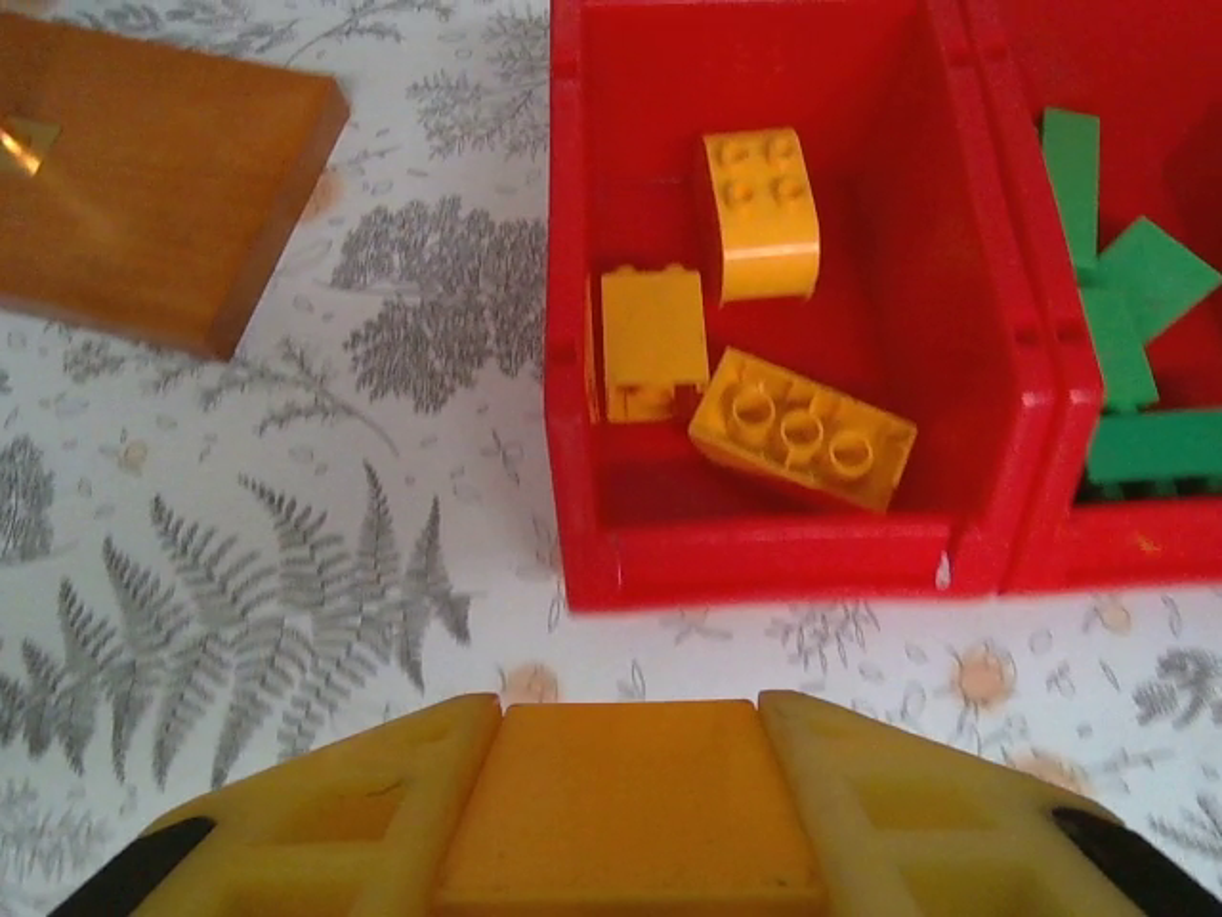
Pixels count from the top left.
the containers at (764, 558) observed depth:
7.9 inches
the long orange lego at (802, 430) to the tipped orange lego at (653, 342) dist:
2.1 inches
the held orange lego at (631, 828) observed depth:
2.7 inches
